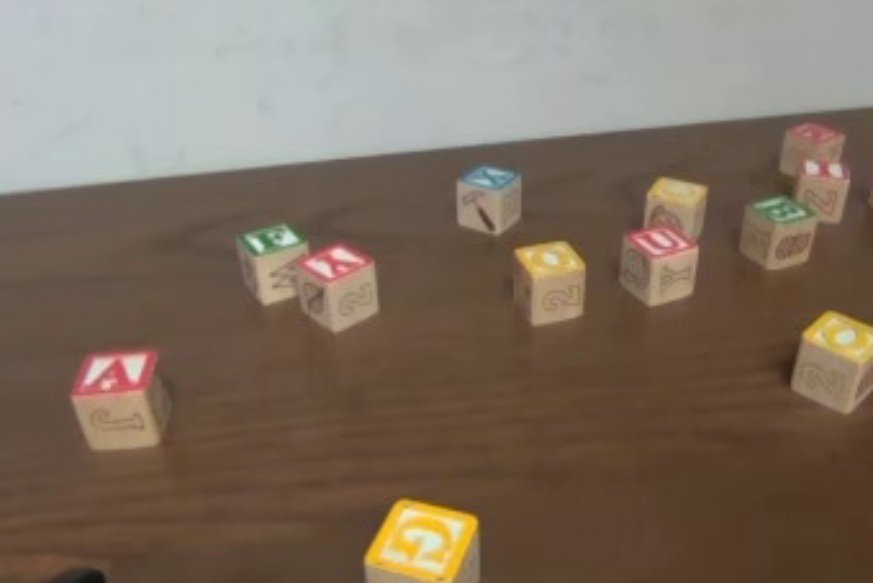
I'm about to grab the green-faced cube @ x=273, y=247. How wide is it (cm)? A rough figure will do. Answer in a sentence. Answer: A grasp on the green-faced cube @ x=273, y=247 requires a jaw opening of about 4 cm.
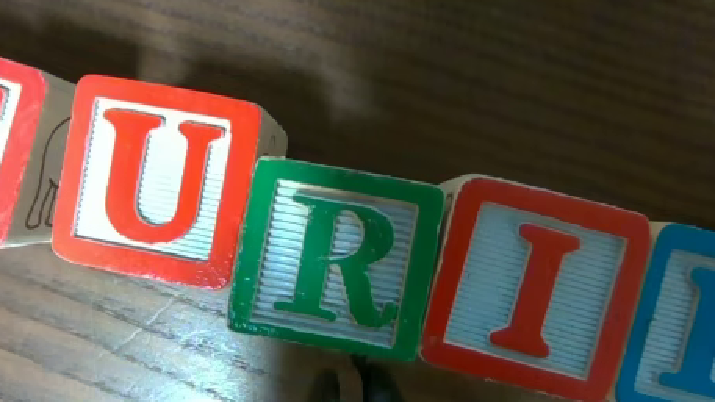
I'm about to grab the block @ x=337, y=258. How wide is it (cm)? A rough figure will do. Answer in a sentence. Answer: A grasp on the block @ x=337, y=258 requires a jaw opening of about 3 cm.
